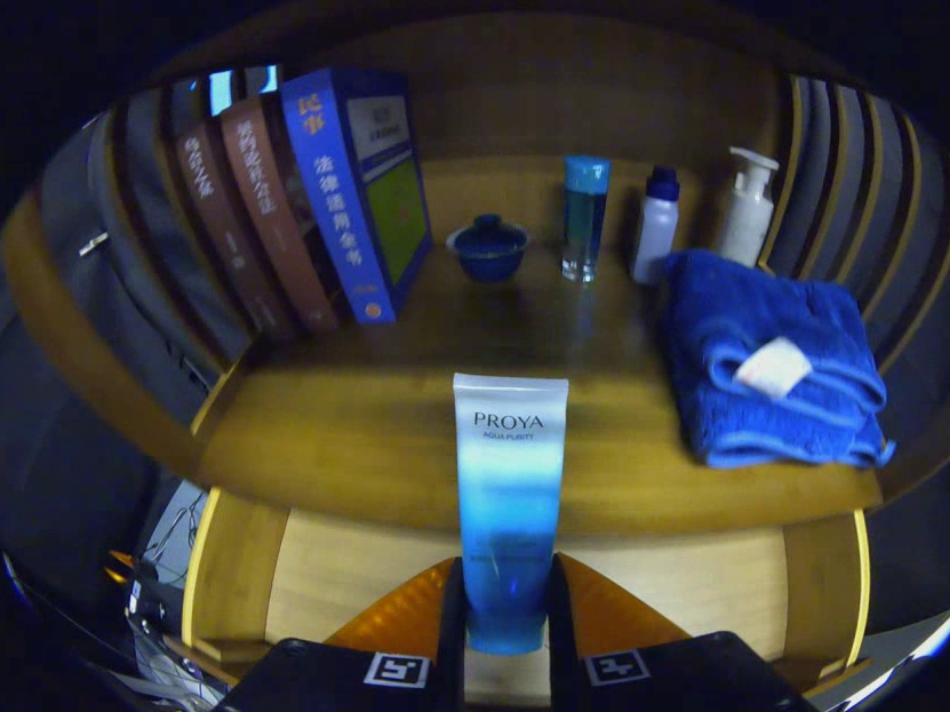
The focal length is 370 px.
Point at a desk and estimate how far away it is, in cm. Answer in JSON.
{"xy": [340, 426], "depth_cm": 23.7}
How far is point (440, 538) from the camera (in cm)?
29.6
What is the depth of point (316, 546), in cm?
28.7
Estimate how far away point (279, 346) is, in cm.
29.6
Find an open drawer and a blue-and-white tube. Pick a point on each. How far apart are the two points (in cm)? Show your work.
Open drawer: pixel (340, 575), depth ≈ 27.2 cm
Blue-and-white tube: pixel (509, 484), depth ≈ 10.8 cm
Offset in the image plane ≈ 20.5 cm
Depth offset = 27.2 - 10.8 = 16.4 cm
Distance = √(offset in the image plane² + depth offset²) = √(20.5² + 16.4²) = 26.3 cm
